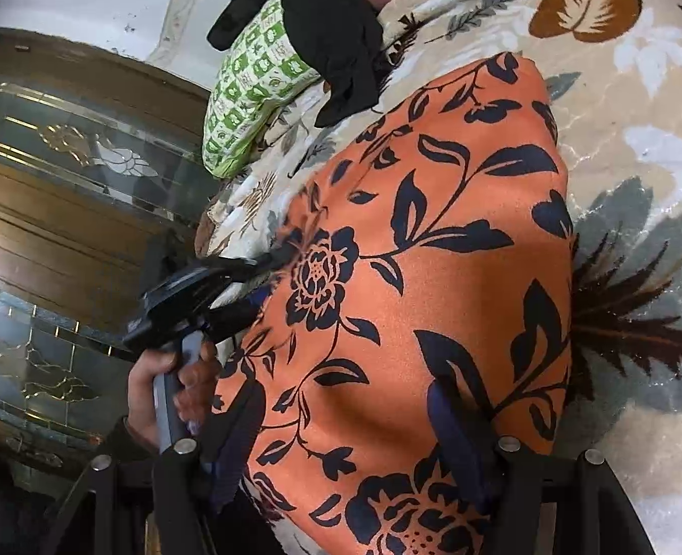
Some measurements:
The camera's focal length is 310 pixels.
Query: Which one is more in the foreground, the spot at (213, 484) or the spot at (110, 320)? Return JSON.
Result: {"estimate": "spot at (213, 484)"}
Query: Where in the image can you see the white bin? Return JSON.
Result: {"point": null}
Query: What's the distance from my viewpoint to the spot at (503, 484), in millimetres? Return JSON.
Result: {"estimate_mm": 57}
Query: What's the depth of the green-checked pillow in this frame, in millimetres? Return JSON.
Result: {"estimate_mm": 477}
